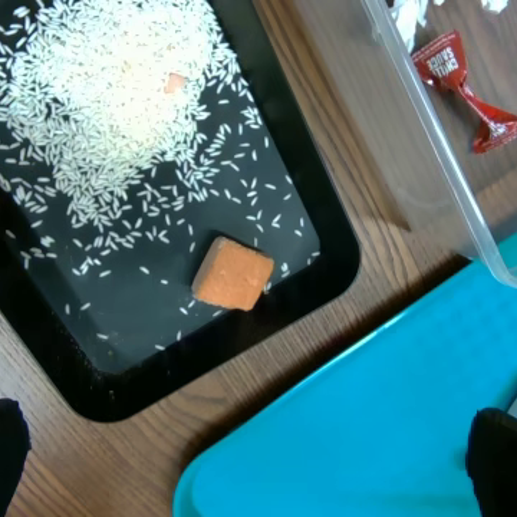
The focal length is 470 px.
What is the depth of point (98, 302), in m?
0.283
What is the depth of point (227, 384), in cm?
31.7
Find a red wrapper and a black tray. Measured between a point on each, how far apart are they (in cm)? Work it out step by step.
Red wrapper: at (440, 59), depth ≈ 27.8 cm
Black tray: at (121, 351), depth ≈ 29.3 cm
Gap across the image ≈ 26.3 cm
Depth gap = 29.3 − 27.8 = 1.5 cm
Distance = √(gap across the image² + depth gap²) = √(26.3² + 1.5²) = 26.3 cm
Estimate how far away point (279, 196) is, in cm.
29.3
